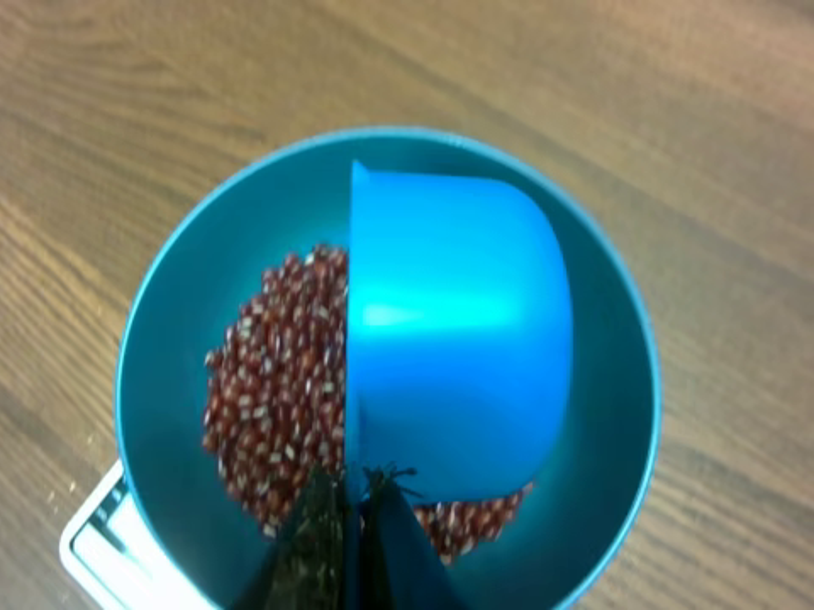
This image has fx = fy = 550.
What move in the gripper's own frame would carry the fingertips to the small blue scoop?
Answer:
0.017 m right, 0.021 m up, 0.021 m forward
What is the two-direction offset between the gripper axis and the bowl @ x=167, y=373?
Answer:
0.071 m left, 0.033 m down
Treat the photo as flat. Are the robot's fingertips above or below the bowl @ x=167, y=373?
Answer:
below
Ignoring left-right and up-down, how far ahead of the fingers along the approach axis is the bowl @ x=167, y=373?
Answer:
about 0.094 m
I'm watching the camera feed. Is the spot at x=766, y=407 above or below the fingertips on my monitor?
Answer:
above
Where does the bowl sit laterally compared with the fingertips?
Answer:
0.071 m left
